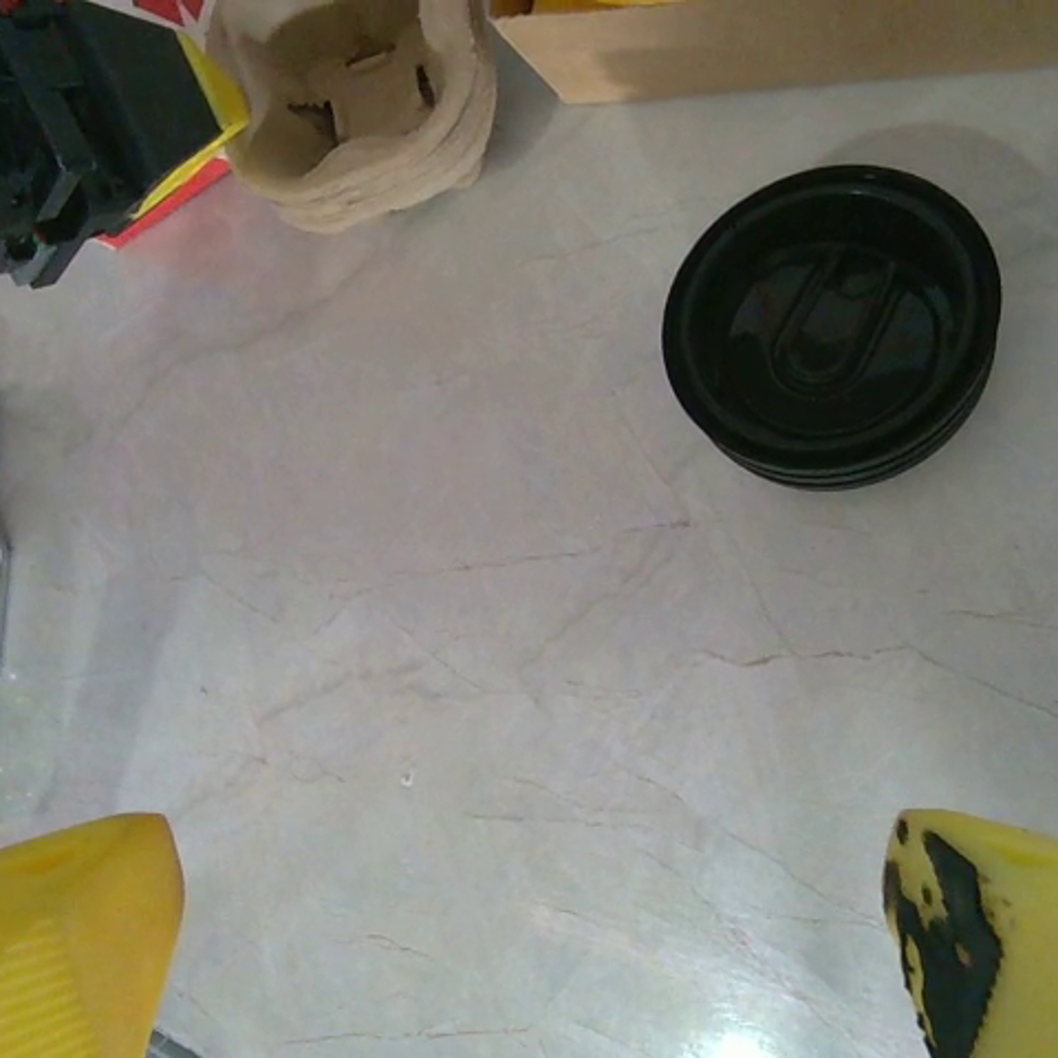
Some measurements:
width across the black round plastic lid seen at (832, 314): 90 millimeters
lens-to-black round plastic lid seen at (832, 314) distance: 259 millimeters
